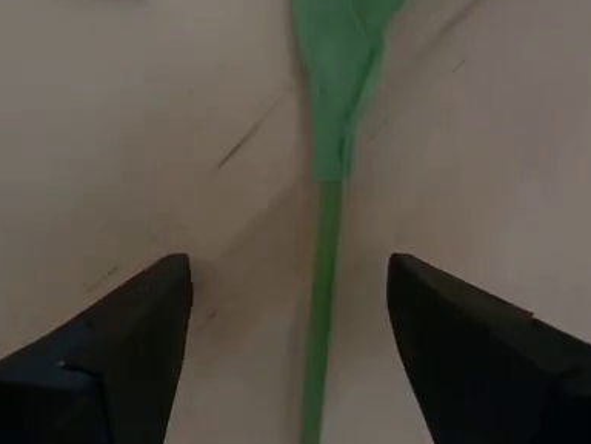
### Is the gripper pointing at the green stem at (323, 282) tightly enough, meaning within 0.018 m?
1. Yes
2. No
1

